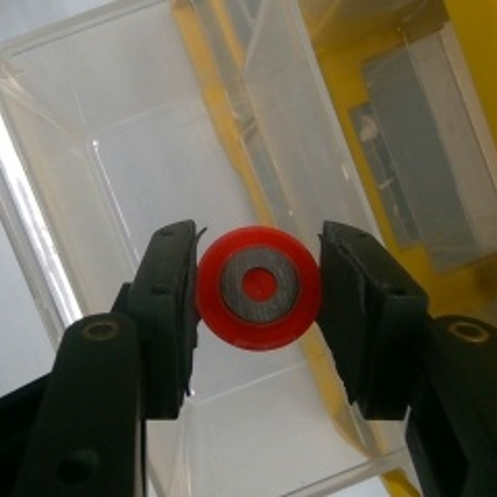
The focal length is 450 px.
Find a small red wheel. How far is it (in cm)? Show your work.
Location: (257, 278)
Edge pixels: (258, 226), (258, 348)
Span in pixels = 348 - 226 = 122 px
Physical span ≈ 2.5 cm
Depth = focal length × physical span / span in pixels = 450 × 2.5 / 122 = 9.2 cm
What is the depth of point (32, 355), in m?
0.378
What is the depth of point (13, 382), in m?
0.377
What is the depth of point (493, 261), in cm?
20.0
